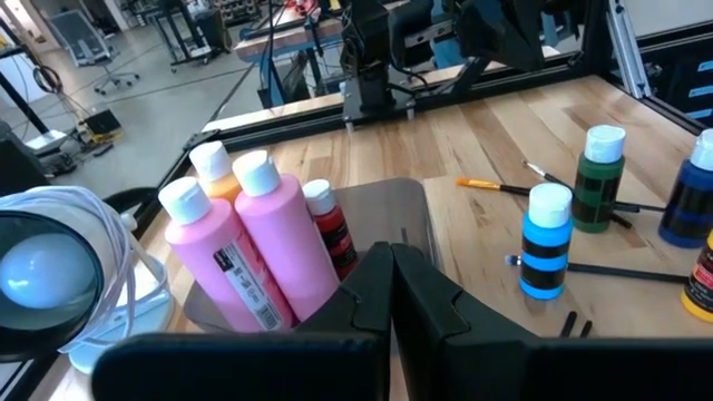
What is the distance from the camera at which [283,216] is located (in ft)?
0.818

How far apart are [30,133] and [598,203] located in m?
5.240

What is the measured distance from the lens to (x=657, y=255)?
0.993 ft

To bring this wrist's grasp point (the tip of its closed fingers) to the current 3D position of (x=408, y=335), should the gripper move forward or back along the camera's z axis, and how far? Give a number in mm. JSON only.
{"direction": "back", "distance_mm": 28}

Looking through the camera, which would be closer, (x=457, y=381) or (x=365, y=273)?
(x=457, y=381)

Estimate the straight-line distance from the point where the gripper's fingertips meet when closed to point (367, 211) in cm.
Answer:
25.1

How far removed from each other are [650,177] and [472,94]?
30.3cm

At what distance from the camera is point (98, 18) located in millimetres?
4991

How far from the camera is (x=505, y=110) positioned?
0.559 m

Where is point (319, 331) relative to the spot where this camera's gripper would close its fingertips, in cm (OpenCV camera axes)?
(-1.7, 0.2, -5.1)

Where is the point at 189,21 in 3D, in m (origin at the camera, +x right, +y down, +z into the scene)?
(-2.312, -2.489, 4.893)

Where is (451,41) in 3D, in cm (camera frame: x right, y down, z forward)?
(9.4, -16.3, 36.2)

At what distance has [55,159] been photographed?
11.157 feet

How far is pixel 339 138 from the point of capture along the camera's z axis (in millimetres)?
616

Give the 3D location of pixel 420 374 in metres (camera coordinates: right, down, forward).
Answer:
(0.013, 0.035, 0.074)

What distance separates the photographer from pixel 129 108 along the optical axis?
4.364 meters

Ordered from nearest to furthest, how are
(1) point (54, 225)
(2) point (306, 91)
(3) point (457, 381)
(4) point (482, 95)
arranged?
(3) point (457, 381)
(1) point (54, 225)
(4) point (482, 95)
(2) point (306, 91)

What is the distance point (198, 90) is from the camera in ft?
14.033

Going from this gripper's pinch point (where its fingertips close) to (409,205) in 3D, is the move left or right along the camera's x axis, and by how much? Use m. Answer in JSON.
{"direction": "right", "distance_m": 0.039}

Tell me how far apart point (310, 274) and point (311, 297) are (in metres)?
0.027

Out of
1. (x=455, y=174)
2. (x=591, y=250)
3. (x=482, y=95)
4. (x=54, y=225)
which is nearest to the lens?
(x=54, y=225)

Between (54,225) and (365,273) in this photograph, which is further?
(54,225)

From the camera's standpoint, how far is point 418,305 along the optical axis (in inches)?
2.86

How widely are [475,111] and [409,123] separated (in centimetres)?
10.6

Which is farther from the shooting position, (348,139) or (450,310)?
(348,139)

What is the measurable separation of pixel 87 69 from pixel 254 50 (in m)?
4.966

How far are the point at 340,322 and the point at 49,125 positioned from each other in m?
5.370
